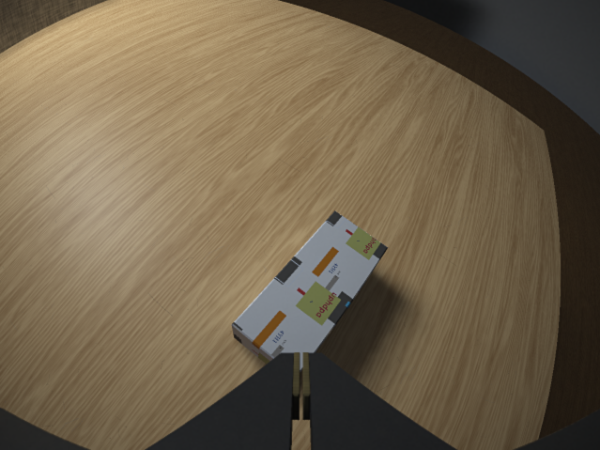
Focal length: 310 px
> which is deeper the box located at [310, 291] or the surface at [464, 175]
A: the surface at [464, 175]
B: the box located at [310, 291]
A
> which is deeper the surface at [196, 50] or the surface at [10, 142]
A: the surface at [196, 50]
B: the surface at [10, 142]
A
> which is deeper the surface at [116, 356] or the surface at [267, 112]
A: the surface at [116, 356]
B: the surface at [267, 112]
B
